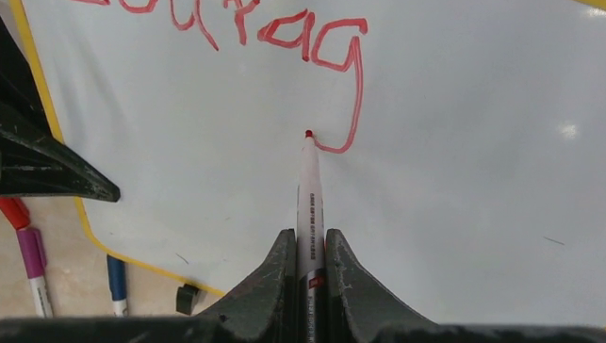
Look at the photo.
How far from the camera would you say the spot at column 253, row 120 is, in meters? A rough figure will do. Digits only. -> 0.20
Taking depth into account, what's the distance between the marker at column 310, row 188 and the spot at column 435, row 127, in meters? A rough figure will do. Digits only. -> 0.06
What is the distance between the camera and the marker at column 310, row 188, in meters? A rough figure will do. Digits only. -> 0.16
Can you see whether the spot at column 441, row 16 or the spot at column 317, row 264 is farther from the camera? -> spot at column 441, row 16
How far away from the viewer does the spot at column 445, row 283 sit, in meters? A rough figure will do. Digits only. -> 0.24
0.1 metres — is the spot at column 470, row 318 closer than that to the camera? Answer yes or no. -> No
